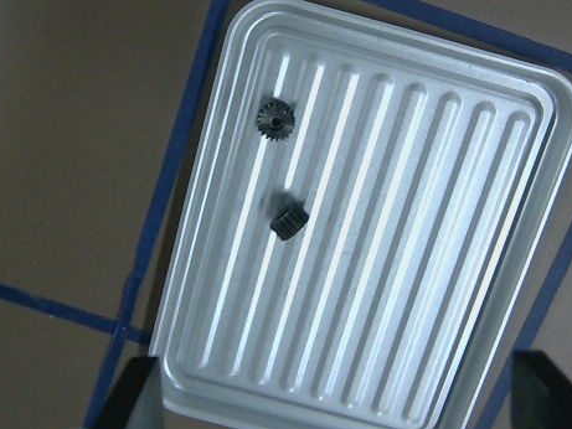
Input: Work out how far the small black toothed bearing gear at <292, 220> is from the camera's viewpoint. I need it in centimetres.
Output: 32.7 cm.
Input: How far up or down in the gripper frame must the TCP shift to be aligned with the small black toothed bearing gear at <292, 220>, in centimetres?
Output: 0.4 cm up in the wrist view.
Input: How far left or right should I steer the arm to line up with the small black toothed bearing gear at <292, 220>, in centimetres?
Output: That's 1.1 cm to the left.
